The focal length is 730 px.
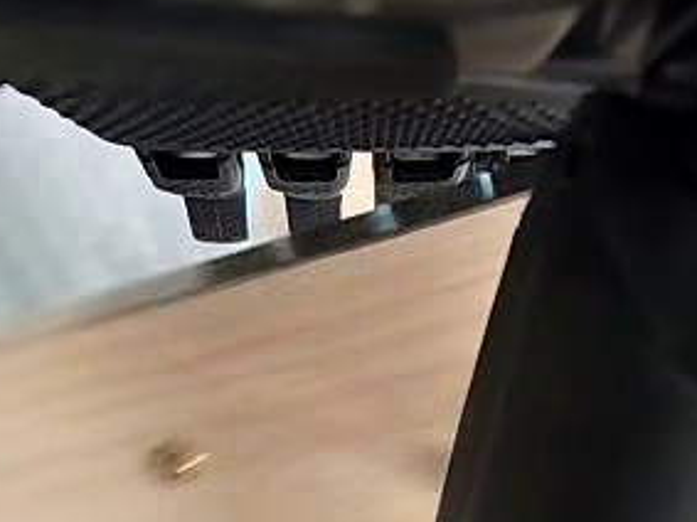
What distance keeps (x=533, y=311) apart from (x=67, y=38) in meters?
0.040

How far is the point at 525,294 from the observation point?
62mm

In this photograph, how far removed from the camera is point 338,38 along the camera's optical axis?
0.053 m

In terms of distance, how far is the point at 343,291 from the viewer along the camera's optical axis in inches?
5.58

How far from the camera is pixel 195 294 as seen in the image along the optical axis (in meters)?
0.146

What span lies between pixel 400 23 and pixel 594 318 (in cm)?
2.5

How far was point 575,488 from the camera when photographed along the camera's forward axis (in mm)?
54

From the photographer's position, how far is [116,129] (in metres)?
0.080

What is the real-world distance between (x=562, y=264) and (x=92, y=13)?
1.50 inches

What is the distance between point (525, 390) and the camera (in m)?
0.059

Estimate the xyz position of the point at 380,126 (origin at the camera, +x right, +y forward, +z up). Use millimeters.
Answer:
(3, 70, 12)

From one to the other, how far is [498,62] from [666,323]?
0.070ft

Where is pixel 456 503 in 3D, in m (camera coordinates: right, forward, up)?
(0.010, 0.068, -0.023)

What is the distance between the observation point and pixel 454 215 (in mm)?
130

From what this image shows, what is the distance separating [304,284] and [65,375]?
56 mm

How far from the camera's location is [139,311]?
0.148 m

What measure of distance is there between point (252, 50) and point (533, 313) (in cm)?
2.9

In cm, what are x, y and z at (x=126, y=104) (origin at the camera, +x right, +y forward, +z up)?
(-2.0, 6.9, 1.4)
